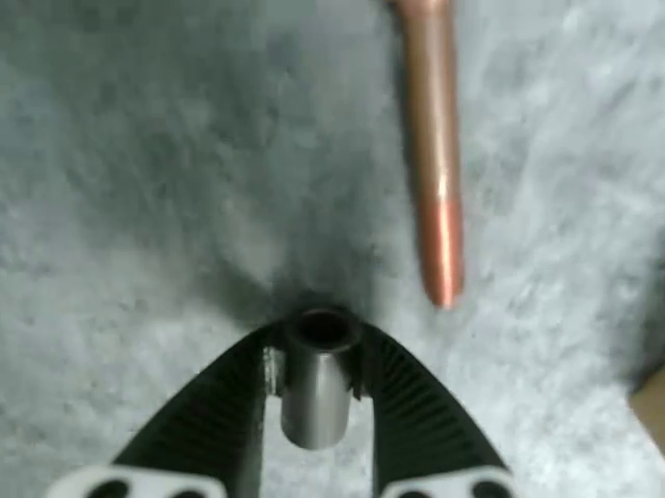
Work out how far the grey metal sleeve seen at [315, 399] is from the copper-coloured bolt seen at [431, 145]. Answer in mm. Number only.
Answer:
61
Which one is farther, camera-wise: the copper-coloured bolt seen at [431, 145] or the spot at pixel [37, 272]?
Answer:
spot at pixel [37, 272]
Distance, the spot at pixel [593, 39] to the spot at pixel [546, 218]? Answer in mm. Number only.
Answer:
37
